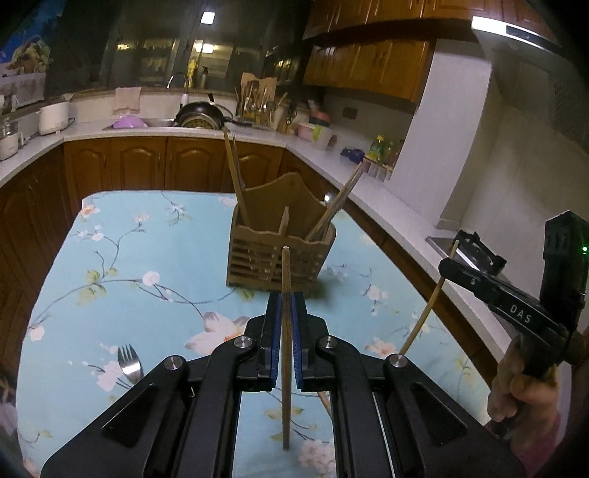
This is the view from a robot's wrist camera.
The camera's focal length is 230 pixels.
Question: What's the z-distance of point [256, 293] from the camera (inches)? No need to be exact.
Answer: around 14 in

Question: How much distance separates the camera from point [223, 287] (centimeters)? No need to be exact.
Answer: around 36 cm

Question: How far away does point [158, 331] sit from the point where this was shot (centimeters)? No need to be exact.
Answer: around 26 cm

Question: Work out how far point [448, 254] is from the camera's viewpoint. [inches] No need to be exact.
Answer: around 21 in

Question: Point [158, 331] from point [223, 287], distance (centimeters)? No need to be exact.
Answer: around 13 cm

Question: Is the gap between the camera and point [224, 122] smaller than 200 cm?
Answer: yep

